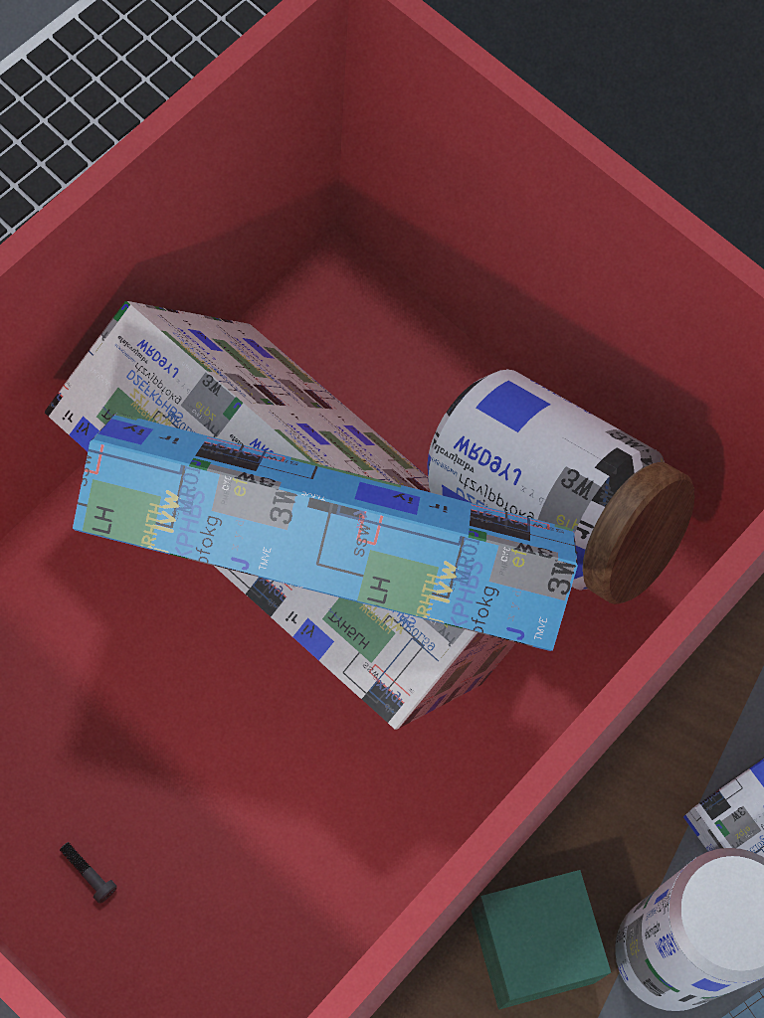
please estimate depth for the jar located at (564,479) 780 millimetres.
please estimate depth for pixel (15,208) 940 millimetres.
please estimate depth for the bolt located at (89,874) 825 millimetres.
please estimate depth for the can located at (696,933) 708 millimetres.
please estimate depth for pixel (9,312) 727 millimetres.
